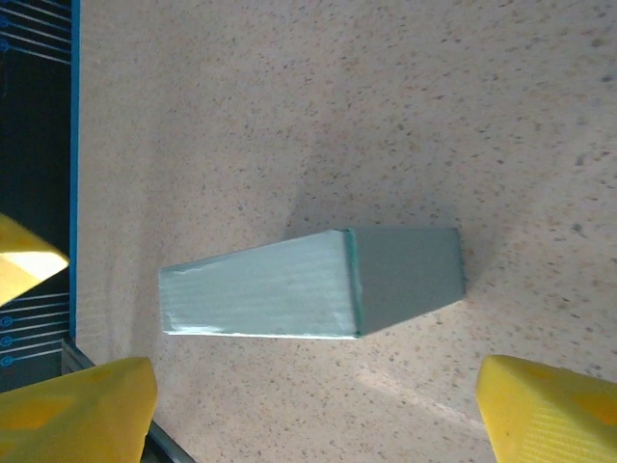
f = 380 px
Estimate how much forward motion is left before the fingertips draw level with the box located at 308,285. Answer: 5.9 centimeters
